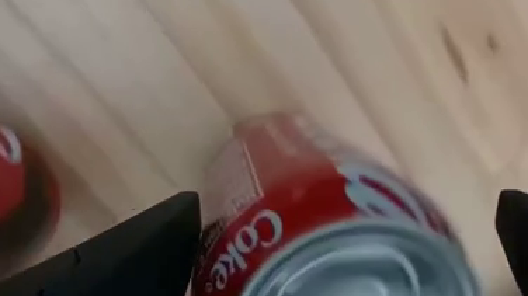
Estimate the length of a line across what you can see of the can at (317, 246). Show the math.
Real span ~ 5.2 cm
Edges: (201, 246), (459, 246)
Span in the image = 459 - 201 = 258 px
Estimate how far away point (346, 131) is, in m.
0.207
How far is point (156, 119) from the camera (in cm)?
18.9
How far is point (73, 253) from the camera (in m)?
0.072
